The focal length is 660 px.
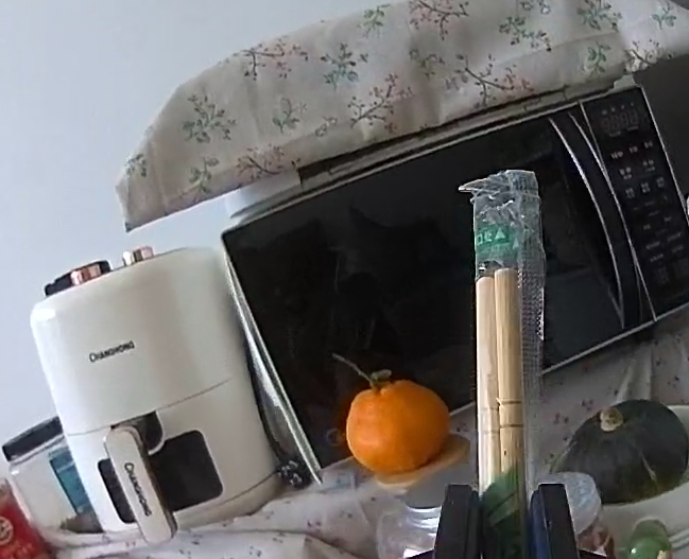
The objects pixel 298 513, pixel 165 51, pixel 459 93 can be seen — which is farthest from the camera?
pixel 165 51

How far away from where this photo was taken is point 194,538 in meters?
0.623

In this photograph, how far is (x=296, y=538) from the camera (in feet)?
1.969

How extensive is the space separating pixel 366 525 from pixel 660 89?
2.209ft

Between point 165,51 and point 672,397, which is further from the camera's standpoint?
point 165,51

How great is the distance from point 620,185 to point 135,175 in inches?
17.69

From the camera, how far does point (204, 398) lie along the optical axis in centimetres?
66.0

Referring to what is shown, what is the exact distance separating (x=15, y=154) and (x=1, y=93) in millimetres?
104

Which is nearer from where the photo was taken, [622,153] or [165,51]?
[622,153]

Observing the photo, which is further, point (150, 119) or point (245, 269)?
point (150, 119)

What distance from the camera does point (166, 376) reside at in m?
0.646

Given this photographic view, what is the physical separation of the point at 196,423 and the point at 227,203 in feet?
0.736

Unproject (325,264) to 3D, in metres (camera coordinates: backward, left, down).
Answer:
(-0.589, 0.017, -0.013)

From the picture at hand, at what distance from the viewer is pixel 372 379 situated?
51.8cm

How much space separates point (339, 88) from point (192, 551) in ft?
1.530

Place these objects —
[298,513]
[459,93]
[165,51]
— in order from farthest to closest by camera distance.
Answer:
1. [165,51]
2. [298,513]
3. [459,93]

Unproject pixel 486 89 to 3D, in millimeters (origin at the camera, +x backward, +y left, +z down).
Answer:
(-576, -124, -177)

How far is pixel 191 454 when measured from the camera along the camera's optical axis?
0.644 metres

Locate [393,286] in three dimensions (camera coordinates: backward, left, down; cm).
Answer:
(-59.6, -4.4, 0.7)

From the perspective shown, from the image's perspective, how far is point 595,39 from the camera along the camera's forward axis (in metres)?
0.572

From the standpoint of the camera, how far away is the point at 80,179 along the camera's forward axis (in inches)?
35.73

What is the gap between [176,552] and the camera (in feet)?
2.038

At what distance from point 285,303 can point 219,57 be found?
1.590 feet
